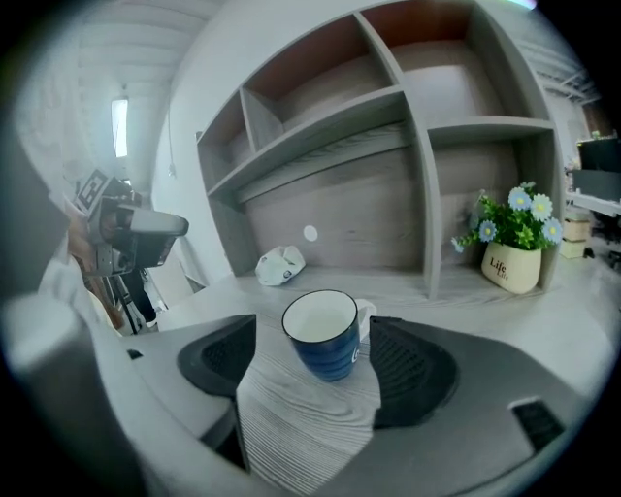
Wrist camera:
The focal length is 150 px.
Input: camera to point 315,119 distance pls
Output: Around 20.1 centimetres
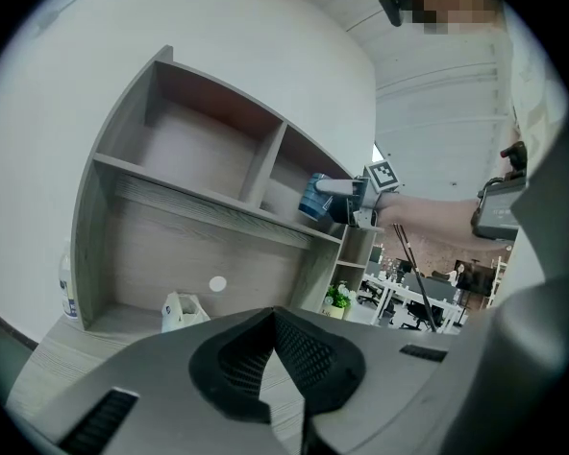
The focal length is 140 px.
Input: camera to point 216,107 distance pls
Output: Around 26.3 centimetres
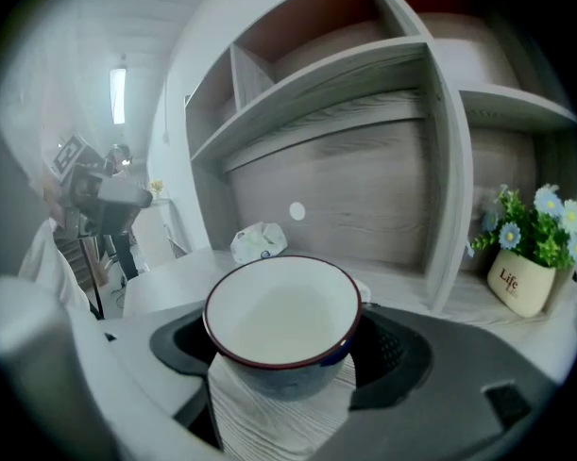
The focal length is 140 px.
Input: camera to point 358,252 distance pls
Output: Around 31.3 centimetres
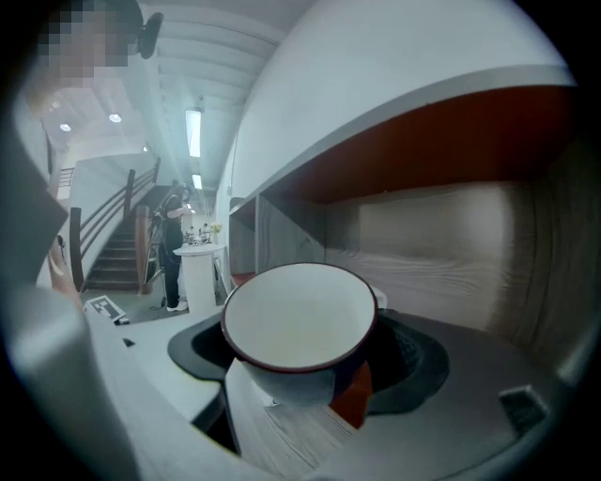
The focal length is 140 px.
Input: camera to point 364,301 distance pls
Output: Around 7.8 centimetres
